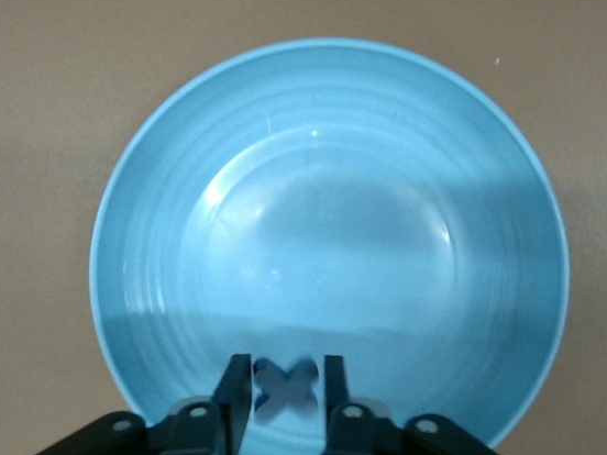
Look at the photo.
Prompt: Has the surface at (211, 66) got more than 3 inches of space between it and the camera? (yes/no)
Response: Yes.

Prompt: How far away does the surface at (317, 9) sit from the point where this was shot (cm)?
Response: Approximately 19.3 centimeters.

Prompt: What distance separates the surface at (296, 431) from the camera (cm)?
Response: Approximately 19.7 centimeters.

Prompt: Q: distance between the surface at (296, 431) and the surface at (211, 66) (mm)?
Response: Approximately 174 millimeters.

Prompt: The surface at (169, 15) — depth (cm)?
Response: Approximately 19.6 centimeters.

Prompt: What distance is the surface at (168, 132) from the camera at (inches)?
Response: Approximately 7.1 inches.

